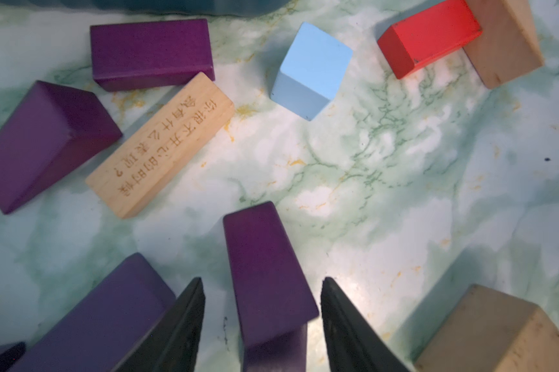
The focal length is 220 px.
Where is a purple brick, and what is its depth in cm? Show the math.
Pixel: (149, 54)
Endpoints: (92, 59), (211, 51)
Apparent span = sqrt((211 - 92)^2 + (59 - 51)^2) = 119 px
Real span: about 6.0 cm
Depth = focal length * real span / apparent span = 220 * 6.0 / 119 = 11.1 cm
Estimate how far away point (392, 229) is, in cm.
13.1
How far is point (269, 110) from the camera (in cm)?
13.2
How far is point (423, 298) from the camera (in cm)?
12.7
